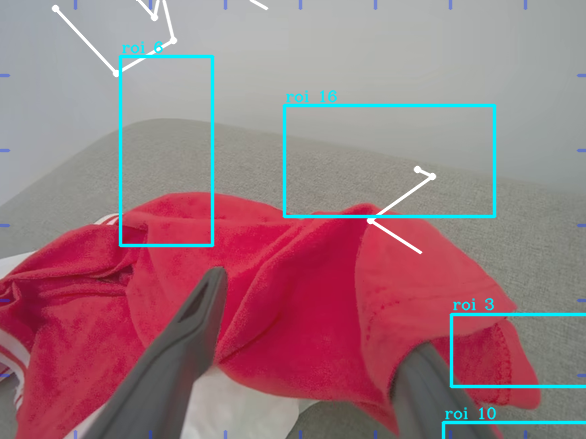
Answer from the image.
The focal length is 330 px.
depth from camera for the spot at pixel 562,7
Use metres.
0.311
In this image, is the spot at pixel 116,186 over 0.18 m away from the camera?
Yes.
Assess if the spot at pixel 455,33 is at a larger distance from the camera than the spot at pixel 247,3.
No.
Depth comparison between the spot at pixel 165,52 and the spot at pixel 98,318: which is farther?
spot at pixel 165,52
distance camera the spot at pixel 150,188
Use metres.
0.368
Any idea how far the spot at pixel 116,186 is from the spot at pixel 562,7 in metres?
0.499
